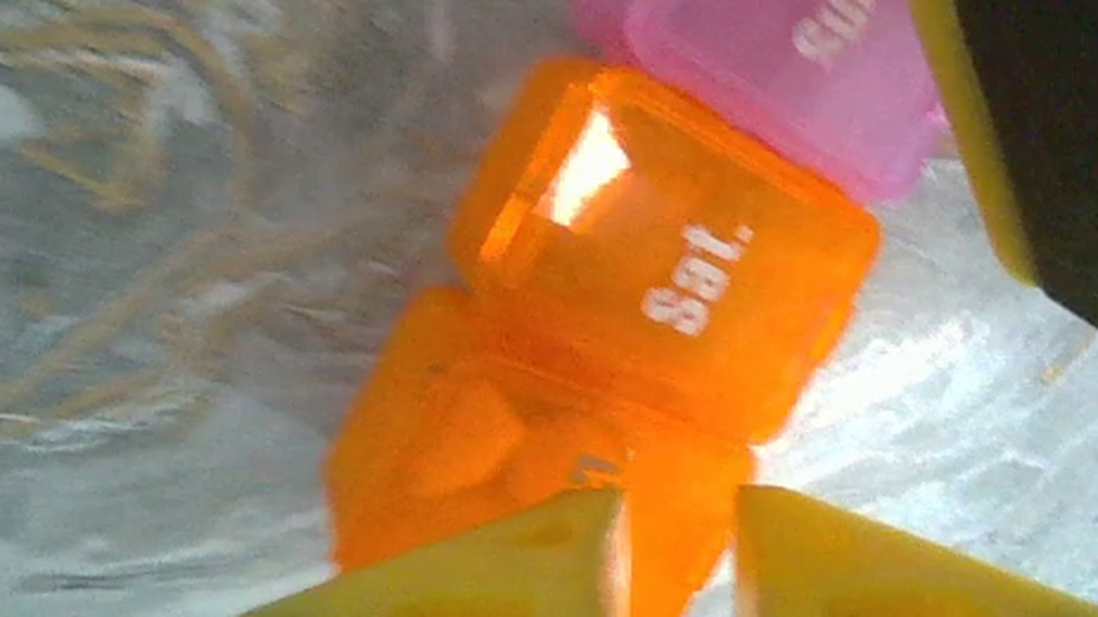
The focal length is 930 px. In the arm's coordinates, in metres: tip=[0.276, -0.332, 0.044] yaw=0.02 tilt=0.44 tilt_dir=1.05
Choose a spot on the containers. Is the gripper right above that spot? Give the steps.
Containers: pixel (667, 245)
Where the gripper would land: (671, 525)
Gap right in the image: about 0.000 m
Gap up in the image: about 0.029 m
Image right, in the arm's axes = (cos(yaw), sin(yaw)) = (cos(0.02), sin(0.02)) = (1.000, 0.020)
Image up, in the arm's axes = (-sin(yaw), cos(yaw)) = (-0.020, 1.000)
Move = gap right * image right + gap up * image up = 0.000 * (1.000, 0.020) + 0.029 * (-0.020, 1.000) = (-0.001, 0.029) m
Target = tip + move = (0.276, -0.332) + (-0.001, 0.029) = (0.275, -0.303) m
Distance to move = sqrt((-0.001)^2 + 0.029^2) = 0.029 m
Lined up (within 0.02 m)? 0.029 >= 0.02, so no
